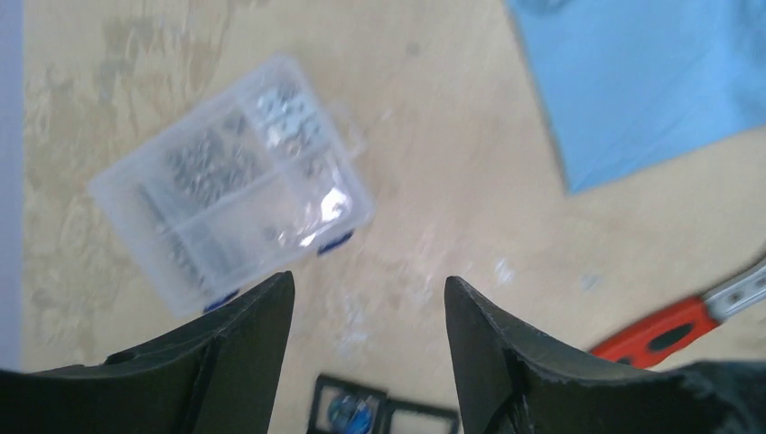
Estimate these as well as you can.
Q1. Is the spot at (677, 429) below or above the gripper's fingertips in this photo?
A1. below

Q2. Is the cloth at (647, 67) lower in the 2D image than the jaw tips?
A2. no

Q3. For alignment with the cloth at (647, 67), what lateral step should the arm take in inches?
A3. 7.6 in to the right

